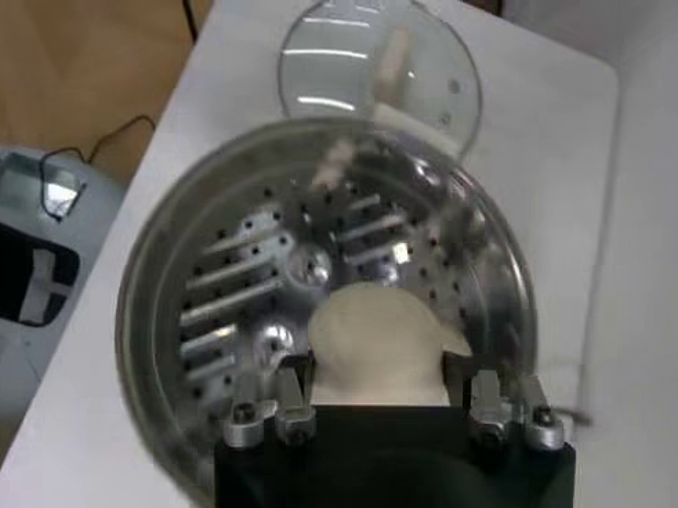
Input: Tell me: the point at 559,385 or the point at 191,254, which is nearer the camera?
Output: point at 191,254
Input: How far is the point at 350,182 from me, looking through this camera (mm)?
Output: 406
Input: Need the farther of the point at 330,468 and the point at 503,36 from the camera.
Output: point at 503,36
